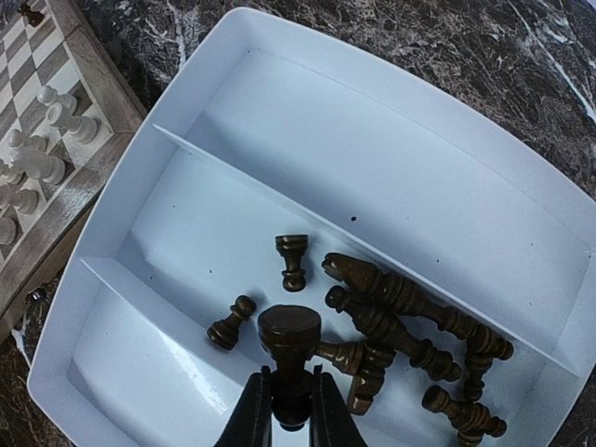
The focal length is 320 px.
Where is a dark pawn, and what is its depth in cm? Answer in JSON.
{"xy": [291, 247], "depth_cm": 15.0}
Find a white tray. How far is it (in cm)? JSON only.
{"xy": [284, 130], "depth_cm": 17.0}
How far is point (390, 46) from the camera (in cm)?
17.2
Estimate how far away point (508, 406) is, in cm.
13.5
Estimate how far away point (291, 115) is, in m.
0.170
